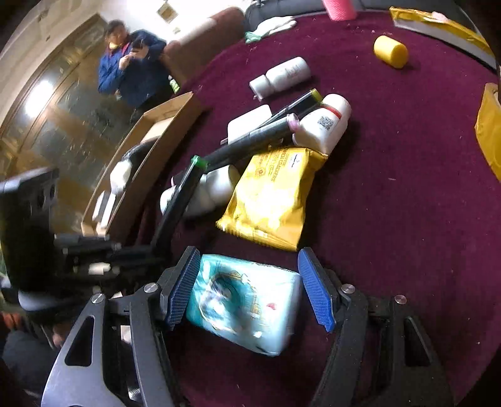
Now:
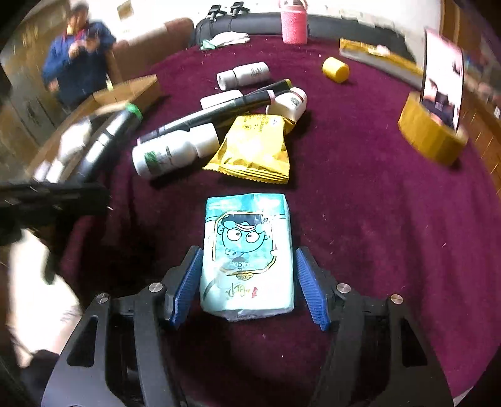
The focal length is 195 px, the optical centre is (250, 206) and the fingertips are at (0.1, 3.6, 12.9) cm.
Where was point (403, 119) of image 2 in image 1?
[480, 126]
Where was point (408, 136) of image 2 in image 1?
[486, 156]
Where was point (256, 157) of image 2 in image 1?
[262, 220]
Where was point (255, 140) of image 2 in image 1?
[265, 194]
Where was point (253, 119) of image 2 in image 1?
[269, 159]
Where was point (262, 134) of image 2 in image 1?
[275, 183]
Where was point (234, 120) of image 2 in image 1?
[249, 162]
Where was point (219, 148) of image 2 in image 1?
[229, 200]
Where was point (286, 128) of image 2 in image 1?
[313, 166]
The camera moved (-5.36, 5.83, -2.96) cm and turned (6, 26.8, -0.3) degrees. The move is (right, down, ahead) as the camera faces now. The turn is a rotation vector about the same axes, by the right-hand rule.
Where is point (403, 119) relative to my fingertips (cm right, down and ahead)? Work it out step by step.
Match in image 1: (480, 126)
Lens distortion: too large to triangulate
Depth by eye: about 18.4 cm
Right of the camera: about 21.0 cm
Down from the camera: about -11.9 cm
From the fingertips = (right, down, depth) - fingertips = (21.0, -11.9, 18.4) - (0.1, 3.6, 12.9) = (20.9, -15.5, 5.5) cm
Is that point where the fingertips would close? no
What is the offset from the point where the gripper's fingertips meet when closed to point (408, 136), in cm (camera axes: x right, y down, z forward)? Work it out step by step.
Match in image 1: (486, 156)
Lens distortion: too large to triangulate
Depth by eye: about 17.9 cm
Right of the camera: about 20.8 cm
Down from the camera: about -9.1 cm
From the fingertips = (right, down, depth) - fingertips = (20.8, -9.1, 17.9) - (0.1, 3.6, 12.9) = (20.7, -12.7, 5.0) cm
Is that point where the fingertips would close? no
